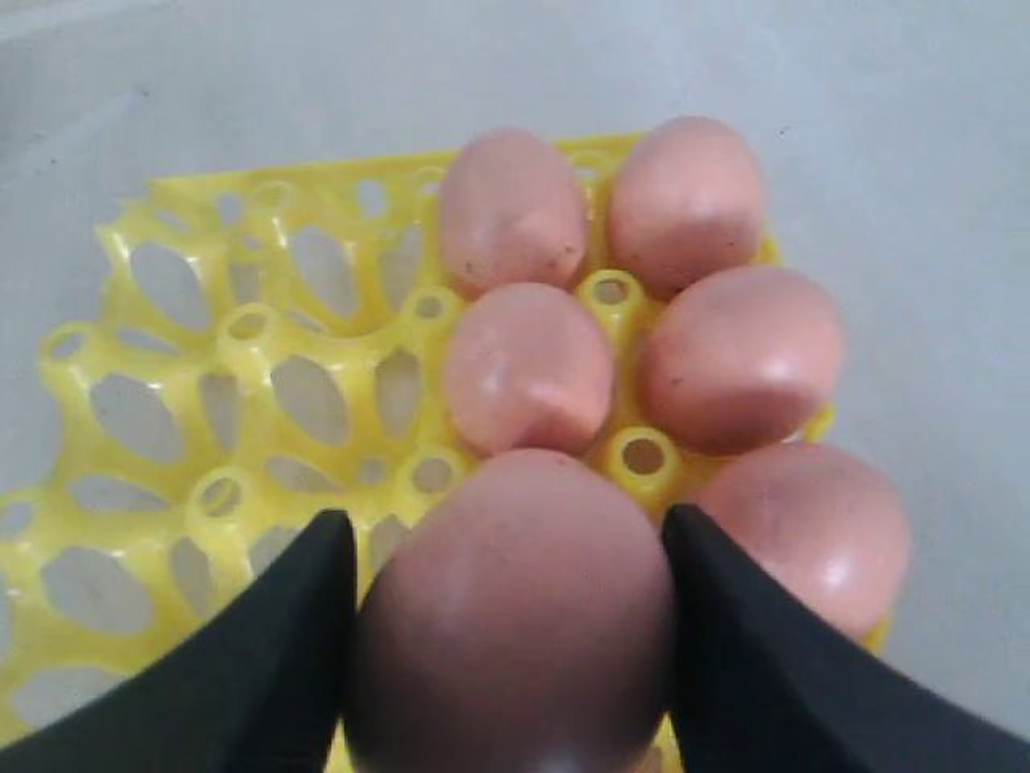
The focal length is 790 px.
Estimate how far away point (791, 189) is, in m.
0.296
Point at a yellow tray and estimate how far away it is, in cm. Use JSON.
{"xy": [266, 338], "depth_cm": 21.4}
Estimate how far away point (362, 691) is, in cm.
9.8
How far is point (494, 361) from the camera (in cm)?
18.1
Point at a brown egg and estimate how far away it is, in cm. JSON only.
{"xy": [512, 651], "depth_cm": 9.1}
